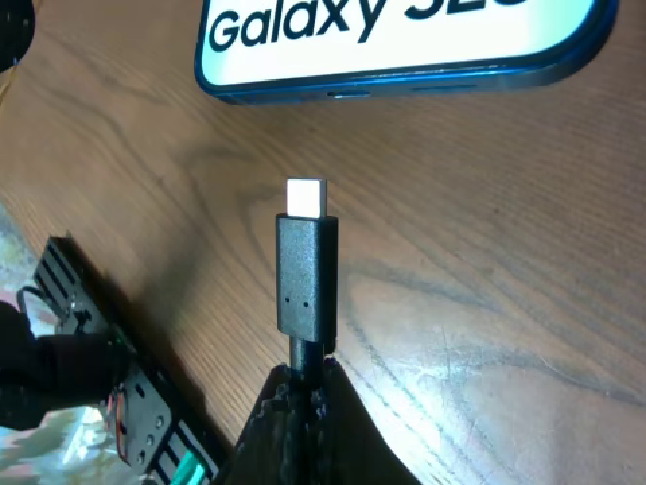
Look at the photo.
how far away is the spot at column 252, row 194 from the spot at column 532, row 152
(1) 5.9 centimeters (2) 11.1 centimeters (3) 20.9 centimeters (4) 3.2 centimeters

3

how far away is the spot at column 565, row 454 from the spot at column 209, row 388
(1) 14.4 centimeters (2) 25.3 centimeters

2

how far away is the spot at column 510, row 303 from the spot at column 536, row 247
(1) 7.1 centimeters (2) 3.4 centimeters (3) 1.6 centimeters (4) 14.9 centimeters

2

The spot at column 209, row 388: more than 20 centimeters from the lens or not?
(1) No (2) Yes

2

